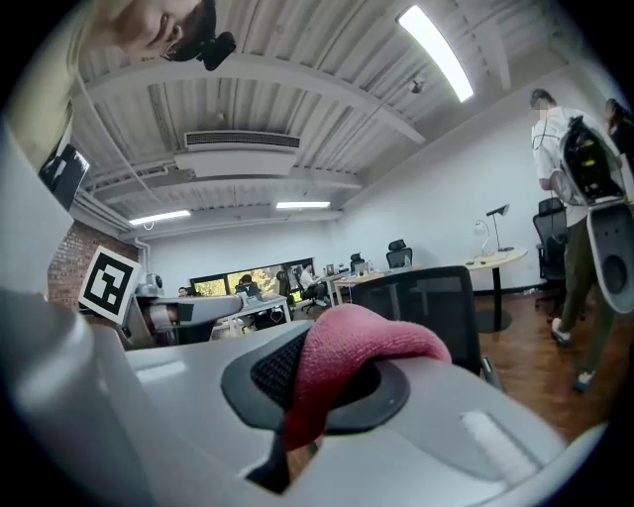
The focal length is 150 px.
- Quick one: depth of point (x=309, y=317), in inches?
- About 116.2in
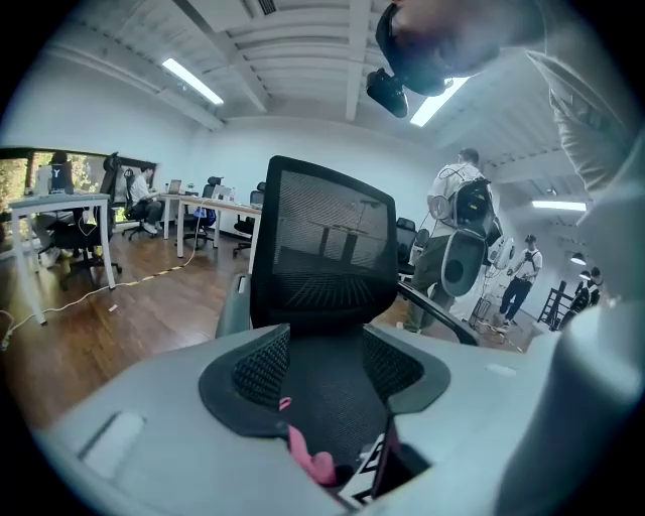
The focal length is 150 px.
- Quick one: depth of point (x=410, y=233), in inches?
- About 87.1in
